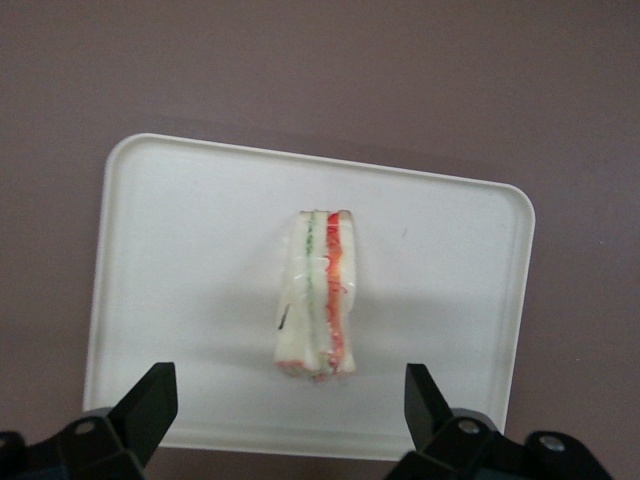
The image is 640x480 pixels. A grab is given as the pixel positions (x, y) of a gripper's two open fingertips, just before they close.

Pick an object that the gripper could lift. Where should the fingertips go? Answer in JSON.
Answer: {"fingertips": [[269, 291], [363, 290]]}

